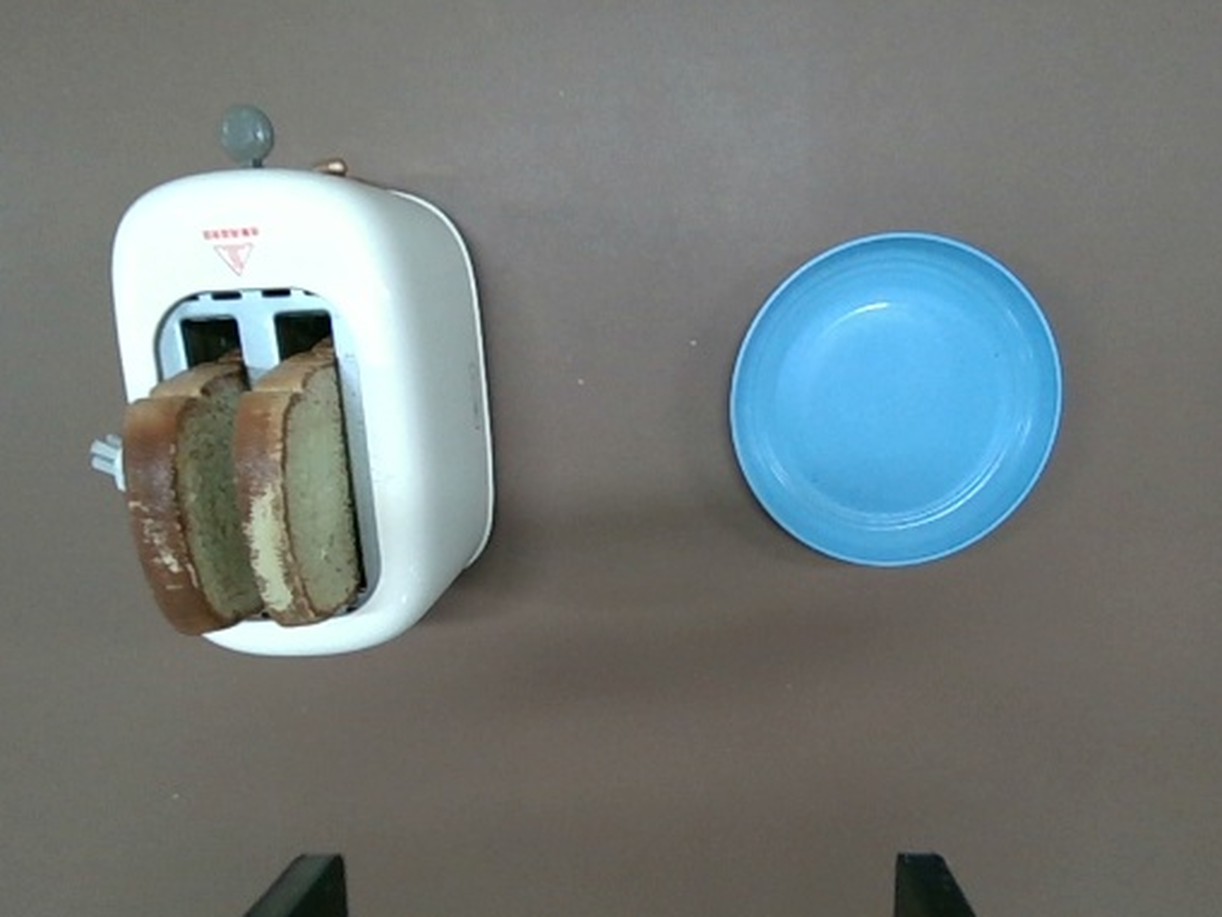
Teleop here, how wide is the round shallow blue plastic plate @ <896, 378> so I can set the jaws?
196 mm
